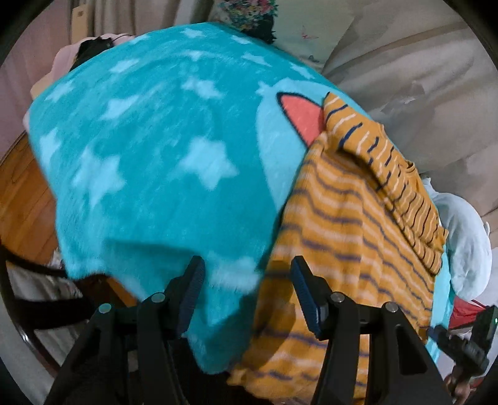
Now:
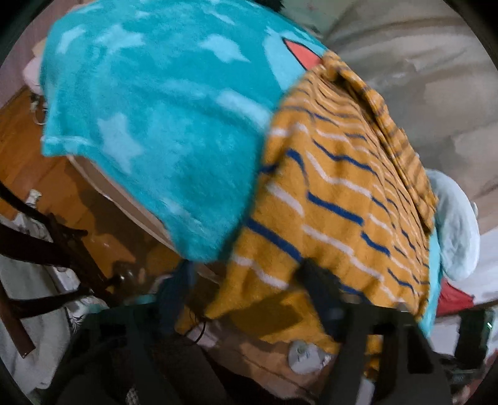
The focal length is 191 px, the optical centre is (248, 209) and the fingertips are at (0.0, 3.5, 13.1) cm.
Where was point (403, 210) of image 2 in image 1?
[404, 271]
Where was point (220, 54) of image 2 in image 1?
[204, 176]
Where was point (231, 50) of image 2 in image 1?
[217, 160]
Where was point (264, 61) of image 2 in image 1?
[256, 159]
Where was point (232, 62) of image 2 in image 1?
[219, 184]
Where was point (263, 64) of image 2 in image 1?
[255, 166]
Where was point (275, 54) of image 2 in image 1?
[268, 136]
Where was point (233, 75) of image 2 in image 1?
[222, 212]
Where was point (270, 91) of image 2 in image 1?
[262, 219]
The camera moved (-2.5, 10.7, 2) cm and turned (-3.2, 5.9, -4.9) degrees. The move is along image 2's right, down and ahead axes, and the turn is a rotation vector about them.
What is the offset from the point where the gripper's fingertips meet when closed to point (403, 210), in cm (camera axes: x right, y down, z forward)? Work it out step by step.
Match in image 1: (404, 271)
Lens distortion: too large to triangulate
Depth ≈ 19.5 cm
Right of the camera ≈ 20.9 cm
Down from the camera ≈ 0.0 cm
From the fingertips = (right, down, depth) − fingertips = (20.9, 0.0, 19.5) − (0.0, 3.5, 13.1) = (20.9, -3.5, 6.4) cm
Between the fingers? no
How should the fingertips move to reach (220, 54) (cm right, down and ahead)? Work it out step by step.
Match in image 1: (204, 176)
Lens distortion: too large to triangulate
Depth ≈ 13.8 cm
Right of the camera ≈ -2.7 cm
Down from the camera ≈ -14.9 cm
From the fingertips = (right, down, depth) − fingertips = (-2.7, -14.9, 13.8) − (0.0, 3.5, 13.1) = (-2.7, -18.4, 0.7) cm
Between the fingers? no
